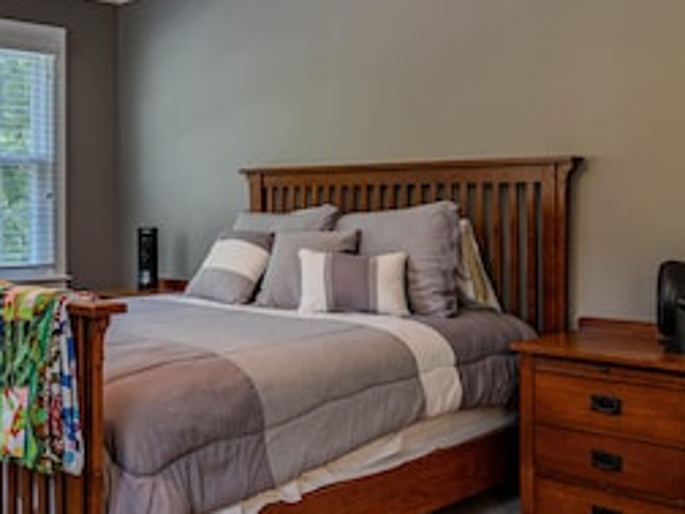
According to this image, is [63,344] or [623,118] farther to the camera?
[623,118]

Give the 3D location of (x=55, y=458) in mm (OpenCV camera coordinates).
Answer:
(-644, 450, 1983)

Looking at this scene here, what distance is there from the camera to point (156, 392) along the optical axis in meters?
2.16

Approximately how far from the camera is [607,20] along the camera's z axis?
3502 mm

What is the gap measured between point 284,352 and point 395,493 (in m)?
0.65

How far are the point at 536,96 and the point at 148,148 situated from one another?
2466 mm

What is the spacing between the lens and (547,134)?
12.1ft

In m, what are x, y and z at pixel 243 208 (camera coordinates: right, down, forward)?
(-0.54, -0.26, 4.79)

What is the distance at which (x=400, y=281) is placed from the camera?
3.46 meters

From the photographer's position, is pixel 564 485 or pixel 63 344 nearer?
pixel 63 344

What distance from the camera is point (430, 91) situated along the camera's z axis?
4008mm

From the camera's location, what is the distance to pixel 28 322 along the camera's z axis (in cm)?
204

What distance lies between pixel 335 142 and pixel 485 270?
100 cm

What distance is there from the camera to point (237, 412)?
7.60 ft

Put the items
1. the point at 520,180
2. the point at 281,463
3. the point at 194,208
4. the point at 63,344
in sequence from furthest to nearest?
the point at 194,208 > the point at 520,180 > the point at 281,463 > the point at 63,344

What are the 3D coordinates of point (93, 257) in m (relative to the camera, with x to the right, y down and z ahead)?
(-1.52, 0.00, 5.37)

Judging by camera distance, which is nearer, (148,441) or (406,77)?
(148,441)

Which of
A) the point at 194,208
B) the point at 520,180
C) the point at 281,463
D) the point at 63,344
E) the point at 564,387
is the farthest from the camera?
the point at 194,208

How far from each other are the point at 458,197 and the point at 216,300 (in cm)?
111

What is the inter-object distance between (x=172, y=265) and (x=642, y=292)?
2.66 meters

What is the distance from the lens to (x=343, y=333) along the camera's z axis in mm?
2929

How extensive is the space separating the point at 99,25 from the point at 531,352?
344 centimetres

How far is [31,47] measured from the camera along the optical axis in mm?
4908
